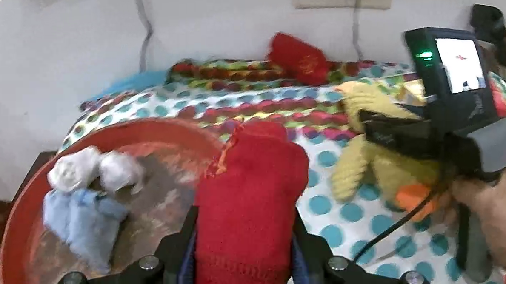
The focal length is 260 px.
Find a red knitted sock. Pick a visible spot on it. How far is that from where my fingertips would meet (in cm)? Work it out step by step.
Where the fingertips would meet: pixel (241, 208), depth ≈ 13.1 cm
Red knitted sock: pixel (247, 211), depth ≈ 9.5 cm
Ahead = object depth - fingertip depth = 9.5 - 13.1 = -3.6 cm
Right of the fingertips ≈ 0.2 cm
Down from the fingertips ≈ -0.8 cm
Total distance = √(ahead² + right² + down²) = √((-3.6)² + 0.2² + (-0.8)²) = 3.7 cm
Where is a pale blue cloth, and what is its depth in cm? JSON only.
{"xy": [86, 224], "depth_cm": 21.2}
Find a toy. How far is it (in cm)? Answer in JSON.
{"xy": [352, 168], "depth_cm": 24.7}
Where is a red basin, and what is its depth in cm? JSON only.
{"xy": [35, 190], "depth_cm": 28.8}
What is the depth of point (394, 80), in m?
0.382
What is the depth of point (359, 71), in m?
0.402
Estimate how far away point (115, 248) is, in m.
0.244
